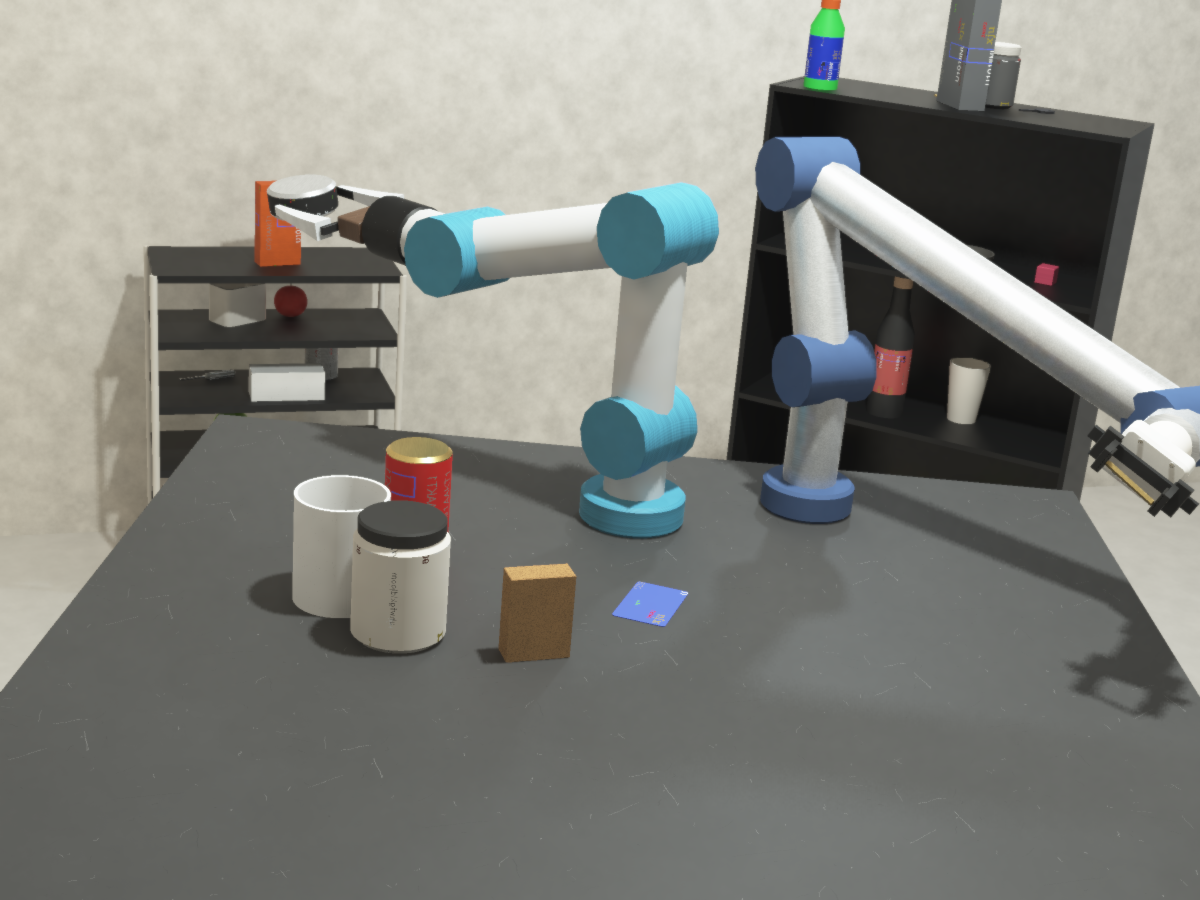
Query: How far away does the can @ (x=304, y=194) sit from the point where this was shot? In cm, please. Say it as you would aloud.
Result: two hundred centimetres
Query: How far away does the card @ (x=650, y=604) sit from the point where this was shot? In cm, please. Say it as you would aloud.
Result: one hundred sixty-two centimetres
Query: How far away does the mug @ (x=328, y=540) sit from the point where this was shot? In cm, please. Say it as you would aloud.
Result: one hundred fifty-two centimetres
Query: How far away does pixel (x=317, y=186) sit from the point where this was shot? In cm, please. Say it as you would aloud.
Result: two hundred two centimetres
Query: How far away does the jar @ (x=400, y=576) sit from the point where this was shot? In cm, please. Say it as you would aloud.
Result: one hundred forty-six centimetres
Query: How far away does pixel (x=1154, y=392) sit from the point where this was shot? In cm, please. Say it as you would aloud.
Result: one hundred fifty-eight centimetres
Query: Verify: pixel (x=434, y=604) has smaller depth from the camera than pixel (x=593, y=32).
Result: yep
